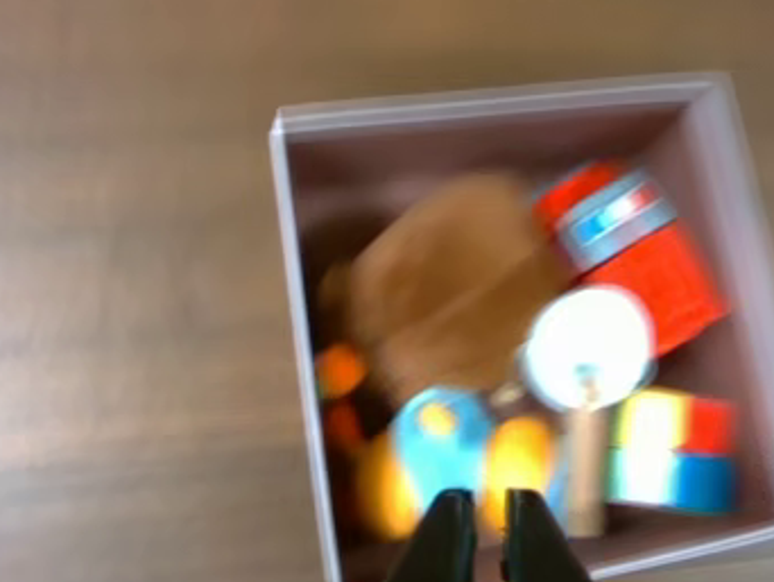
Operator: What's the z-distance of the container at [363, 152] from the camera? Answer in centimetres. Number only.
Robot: 33.3
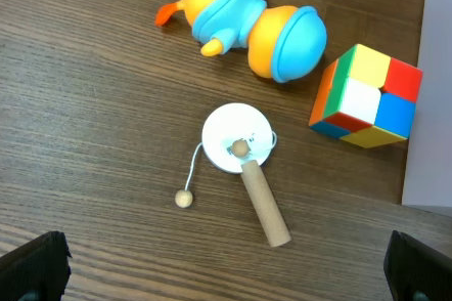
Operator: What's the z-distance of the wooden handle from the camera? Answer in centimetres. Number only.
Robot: 22.1
